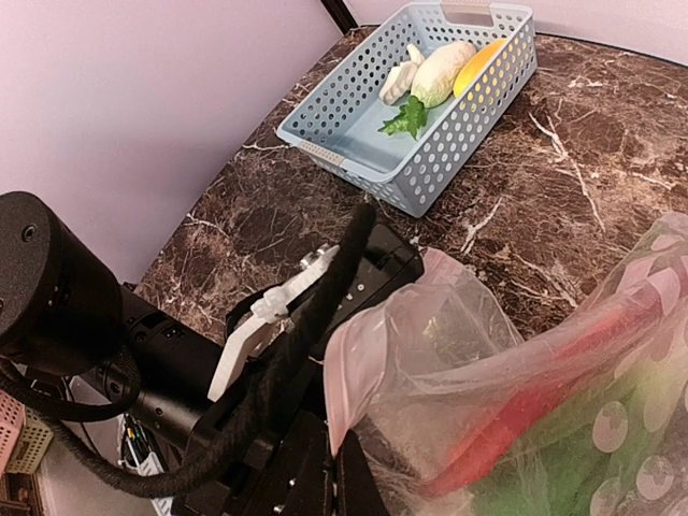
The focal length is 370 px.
If I'm looking through this camera, how far away is pixel (32,113)? Round it. Say it as you would aloud.
Sixteen inches.
Next: pixel (592,34) or pixel (59,221), which is closer to the camera?
Pixel (59,221).
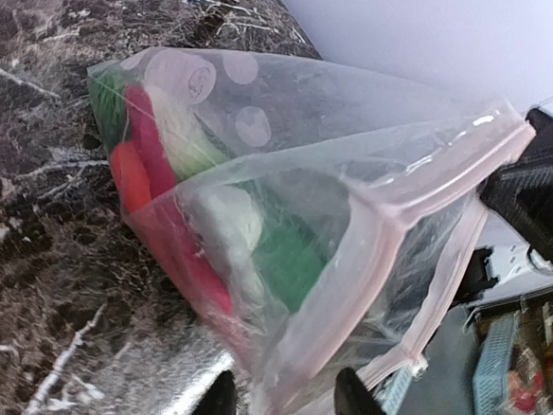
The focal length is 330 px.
If I'm looking through this camera, how far away is pixel (454,12)? Round it. Say it as you would aloud.
Nineteen inches.
Next: pixel (31,414) or pixel (436,31), which is closer to the camera?
Pixel (31,414).
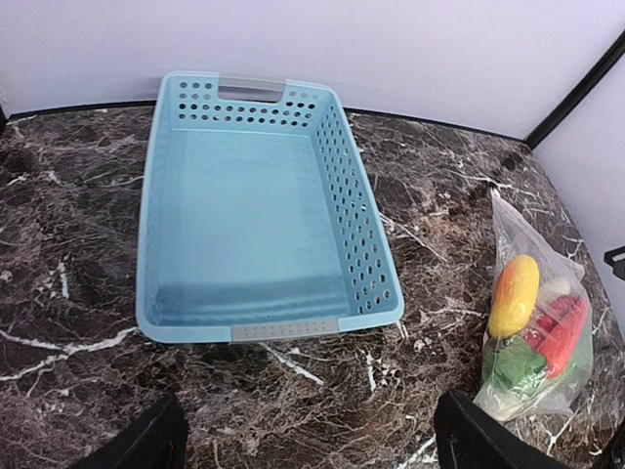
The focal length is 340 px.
If I'm looking through this camera, how far away is pixel (524,21)? Round it. Say it as you would aloud.
Seventeen inches.
Next: pixel (301,20) or pixel (454,132), which is closer to the camera?
Pixel (301,20).
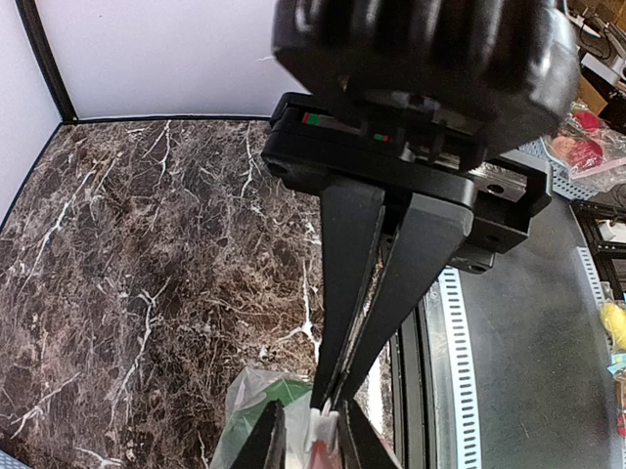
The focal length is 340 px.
If I'm looking through this camera, how far away is pixel (182,220)? Round it. Say it as you would aloud.
Twenty inches.
Next: pixel (123,116) or pixel (523,446), which is closer to the camera?
Pixel (523,446).
